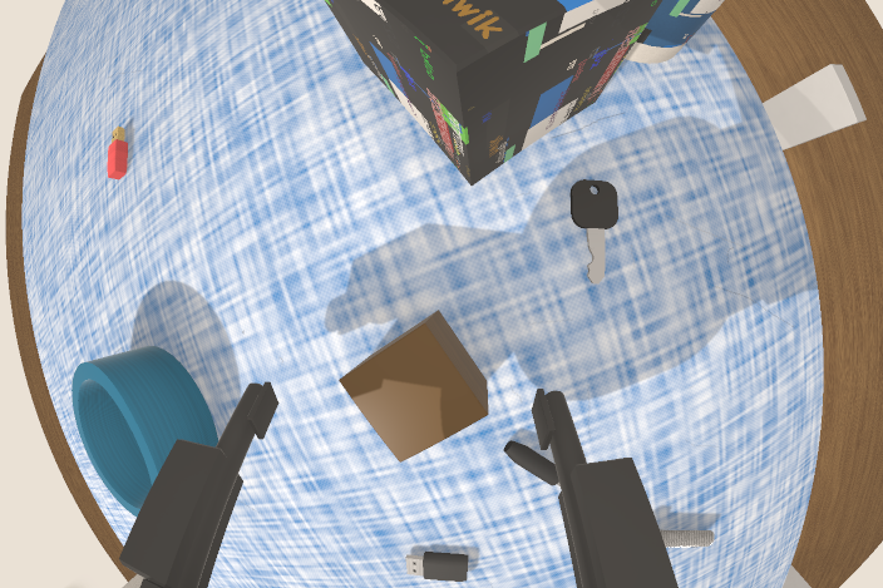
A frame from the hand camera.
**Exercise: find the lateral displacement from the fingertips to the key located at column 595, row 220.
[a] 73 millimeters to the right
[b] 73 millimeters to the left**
[a] 73 millimeters to the right

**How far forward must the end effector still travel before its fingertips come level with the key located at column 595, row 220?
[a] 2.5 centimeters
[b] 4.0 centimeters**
[b] 4.0 centimeters

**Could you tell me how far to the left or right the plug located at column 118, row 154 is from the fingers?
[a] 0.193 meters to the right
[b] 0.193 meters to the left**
[b] 0.193 meters to the left

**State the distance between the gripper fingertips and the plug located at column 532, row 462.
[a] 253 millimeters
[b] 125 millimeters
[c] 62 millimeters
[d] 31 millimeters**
[c] 62 millimeters

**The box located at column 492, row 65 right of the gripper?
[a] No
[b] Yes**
[b] Yes

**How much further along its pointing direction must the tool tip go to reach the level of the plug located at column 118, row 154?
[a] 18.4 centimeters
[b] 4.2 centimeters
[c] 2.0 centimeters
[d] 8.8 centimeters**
[d] 8.8 centimeters

